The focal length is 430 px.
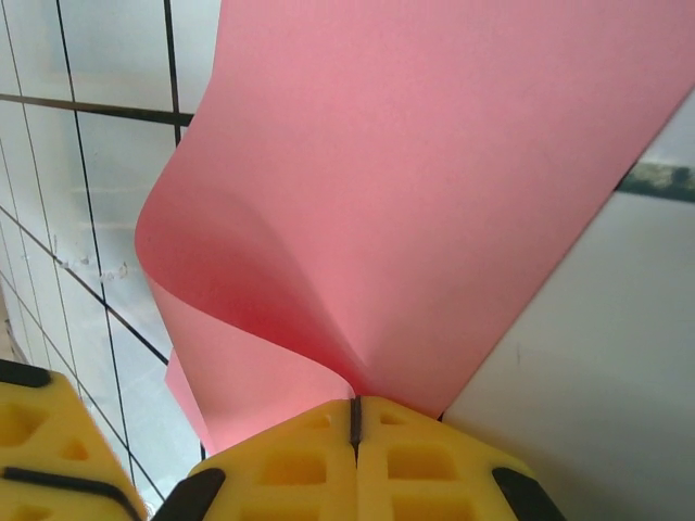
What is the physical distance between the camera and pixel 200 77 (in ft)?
0.384

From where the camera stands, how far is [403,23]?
0.071 meters

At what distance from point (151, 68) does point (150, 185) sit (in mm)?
40

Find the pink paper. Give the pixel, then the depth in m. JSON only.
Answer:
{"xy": [433, 163], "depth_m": 0.073}

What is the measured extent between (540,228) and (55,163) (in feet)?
0.862

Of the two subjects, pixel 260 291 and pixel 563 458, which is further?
pixel 260 291

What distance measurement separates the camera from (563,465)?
6.9 cm

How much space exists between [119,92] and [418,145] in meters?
0.133

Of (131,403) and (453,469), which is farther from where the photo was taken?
(131,403)

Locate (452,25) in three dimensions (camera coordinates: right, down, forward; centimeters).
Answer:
(1.6, -3.7, 6.6)

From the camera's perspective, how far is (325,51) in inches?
3.32

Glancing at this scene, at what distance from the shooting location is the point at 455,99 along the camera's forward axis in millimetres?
68

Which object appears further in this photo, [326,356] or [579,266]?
[326,356]

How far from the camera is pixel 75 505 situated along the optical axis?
3.00 inches

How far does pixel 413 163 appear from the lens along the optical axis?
0.076 meters

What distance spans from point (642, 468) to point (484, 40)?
0.066m

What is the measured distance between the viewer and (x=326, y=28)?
0.083m

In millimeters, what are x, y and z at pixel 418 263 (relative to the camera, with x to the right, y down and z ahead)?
(13, 0, 80)
